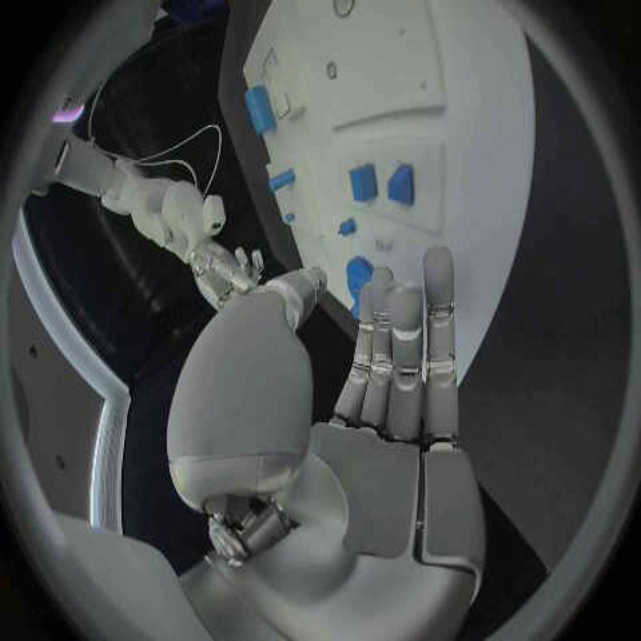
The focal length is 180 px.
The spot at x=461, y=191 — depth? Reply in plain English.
The camera is 79 mm from the spot at x=461, y=191.
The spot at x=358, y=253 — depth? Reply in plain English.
The camera is 210 mm from the spot at x=358, y=253.
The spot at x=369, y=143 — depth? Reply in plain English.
The camera is 112 mm from the spot at x=369, y=143.
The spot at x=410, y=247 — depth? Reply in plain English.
The camera is 140 mm from the spot at x=410, y=247.
